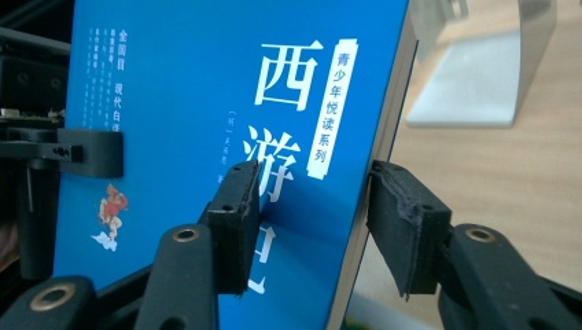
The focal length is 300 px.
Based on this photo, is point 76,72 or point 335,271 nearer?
point 335,271

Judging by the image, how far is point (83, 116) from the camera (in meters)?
0.172

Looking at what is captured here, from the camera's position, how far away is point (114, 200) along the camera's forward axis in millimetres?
168

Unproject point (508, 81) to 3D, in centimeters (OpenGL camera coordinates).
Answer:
(17.5, 6.6, -23.8)

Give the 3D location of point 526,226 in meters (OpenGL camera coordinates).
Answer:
(0.128, -0.033, -0.161)

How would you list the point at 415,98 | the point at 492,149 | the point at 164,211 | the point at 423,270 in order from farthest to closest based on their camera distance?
the point at 415,98, the point at 492,149, the point at 164,211, the point at 423,270

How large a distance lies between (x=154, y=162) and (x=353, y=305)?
0.460ft

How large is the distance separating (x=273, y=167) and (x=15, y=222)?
0.200 meters

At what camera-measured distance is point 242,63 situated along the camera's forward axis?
11.2cm

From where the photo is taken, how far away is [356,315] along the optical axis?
17.5 centimetres

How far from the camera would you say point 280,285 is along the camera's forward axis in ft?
0.320

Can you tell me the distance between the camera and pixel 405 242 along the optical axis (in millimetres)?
72

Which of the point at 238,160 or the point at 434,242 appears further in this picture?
the point at 238,160

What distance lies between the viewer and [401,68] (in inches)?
3.71

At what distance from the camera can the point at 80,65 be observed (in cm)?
17.3

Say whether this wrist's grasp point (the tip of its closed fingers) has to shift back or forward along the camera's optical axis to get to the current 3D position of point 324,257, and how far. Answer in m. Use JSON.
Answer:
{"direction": "back", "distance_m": 0.020}

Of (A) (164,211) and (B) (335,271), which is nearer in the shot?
(B) (335,271)

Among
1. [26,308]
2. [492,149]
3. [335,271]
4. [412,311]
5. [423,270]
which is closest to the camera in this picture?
[26,308]

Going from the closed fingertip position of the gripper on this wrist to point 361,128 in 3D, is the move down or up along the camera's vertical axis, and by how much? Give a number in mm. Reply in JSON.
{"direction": "up", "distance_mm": 17}

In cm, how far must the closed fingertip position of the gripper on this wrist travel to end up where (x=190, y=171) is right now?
5.5

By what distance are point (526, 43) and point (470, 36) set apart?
0.113m

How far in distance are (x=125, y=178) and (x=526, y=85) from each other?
11.16 inches

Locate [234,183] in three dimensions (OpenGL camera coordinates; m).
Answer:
(-0.016, -0.005, -0.083)

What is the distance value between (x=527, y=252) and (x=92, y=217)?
0.240 metres

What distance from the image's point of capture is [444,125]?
24.3 cm

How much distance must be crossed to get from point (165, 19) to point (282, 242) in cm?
11.7

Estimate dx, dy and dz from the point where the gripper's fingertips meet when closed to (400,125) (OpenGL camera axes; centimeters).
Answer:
(9.2, 4.2, -16.2)
